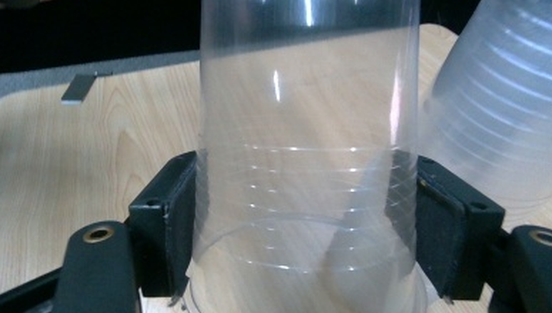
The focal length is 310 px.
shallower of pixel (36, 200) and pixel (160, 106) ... Pixel (36, 200)
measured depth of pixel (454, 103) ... 10 cm
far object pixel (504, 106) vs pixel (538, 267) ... Pixel (504, 106)
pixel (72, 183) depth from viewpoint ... 25 cm
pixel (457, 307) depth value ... 21 cm
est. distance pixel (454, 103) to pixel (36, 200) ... 28 cm
